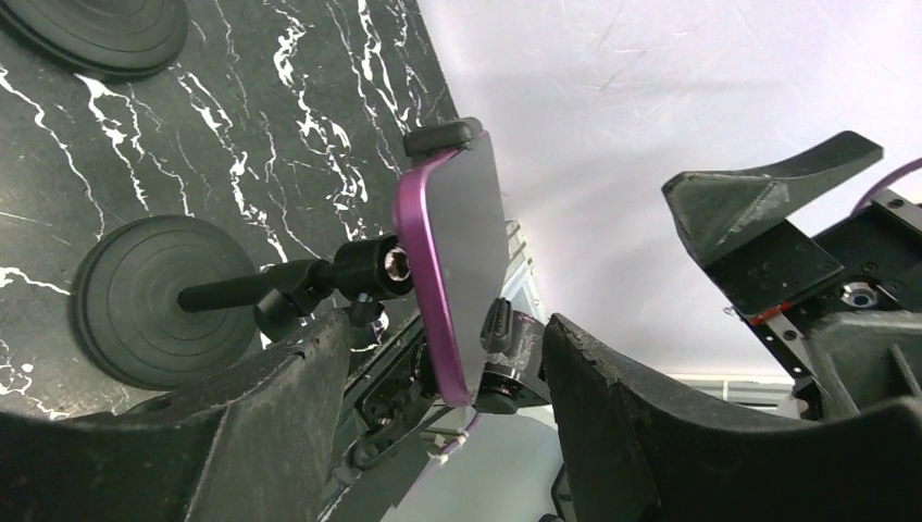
**Determine whether the purple phone at pixel (449,220) is within 57 mm of the end-effector fingertips.
[A] No
[B] Yes**
B

